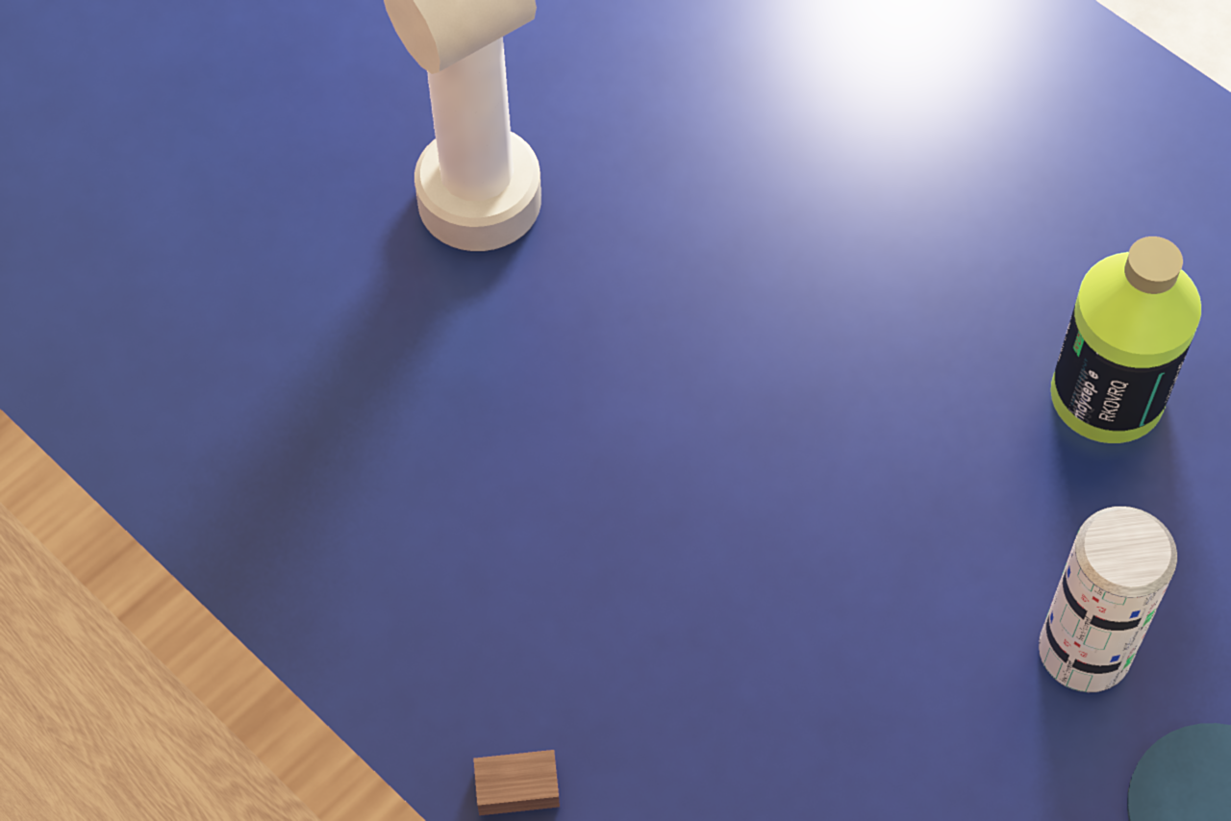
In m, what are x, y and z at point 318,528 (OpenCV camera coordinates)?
(-0.176, 0.070, 1.348)

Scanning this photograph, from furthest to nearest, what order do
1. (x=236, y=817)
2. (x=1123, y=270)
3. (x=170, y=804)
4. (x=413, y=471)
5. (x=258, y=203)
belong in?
(x=258, y=203)
(x=413, y=471)
(x=1123, y=270)
(x=170, y=804)
(x=236, y=817)

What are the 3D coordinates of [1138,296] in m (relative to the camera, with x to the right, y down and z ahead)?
(0.292, -0.064, 1.270)

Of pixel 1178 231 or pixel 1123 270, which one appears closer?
pixel 1123 270

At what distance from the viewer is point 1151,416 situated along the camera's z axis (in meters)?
1.355

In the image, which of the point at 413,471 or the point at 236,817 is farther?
the point at 413,471

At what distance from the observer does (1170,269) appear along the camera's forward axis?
125.7 centimetres

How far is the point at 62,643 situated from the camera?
0.792m

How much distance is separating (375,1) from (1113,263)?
551 millimetres

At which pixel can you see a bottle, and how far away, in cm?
[1126, 342], 128.2 cm

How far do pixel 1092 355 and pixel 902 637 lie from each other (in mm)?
196

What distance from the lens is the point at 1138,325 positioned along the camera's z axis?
1276 millimetres

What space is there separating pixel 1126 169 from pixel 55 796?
77.2 cm

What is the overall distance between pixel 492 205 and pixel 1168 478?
0.445 m

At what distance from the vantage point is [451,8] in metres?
1.259

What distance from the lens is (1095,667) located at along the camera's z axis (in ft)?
4.122

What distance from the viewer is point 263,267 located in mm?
1441

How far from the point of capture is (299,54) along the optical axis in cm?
152.7
